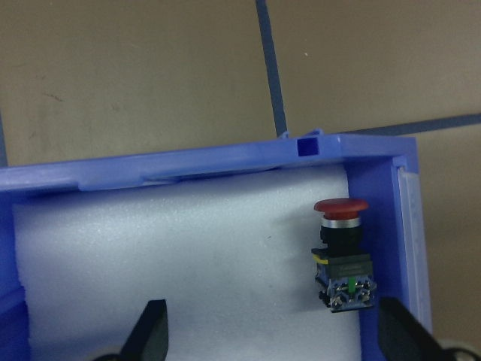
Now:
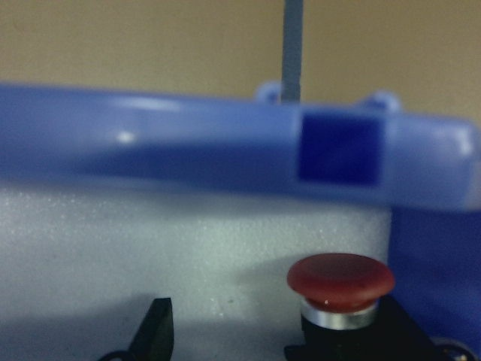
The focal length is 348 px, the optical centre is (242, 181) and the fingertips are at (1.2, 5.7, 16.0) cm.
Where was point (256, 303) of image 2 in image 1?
[283, 236]
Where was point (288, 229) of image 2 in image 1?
[293, 193]
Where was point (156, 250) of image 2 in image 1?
[222, 217]
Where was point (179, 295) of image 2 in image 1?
[240, 239]
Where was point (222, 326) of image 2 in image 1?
[267, 251]
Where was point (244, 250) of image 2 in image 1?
[271, 208]
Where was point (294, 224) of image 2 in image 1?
[295, 189]
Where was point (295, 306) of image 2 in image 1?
[308, 233]
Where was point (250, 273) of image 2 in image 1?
[277, 220]
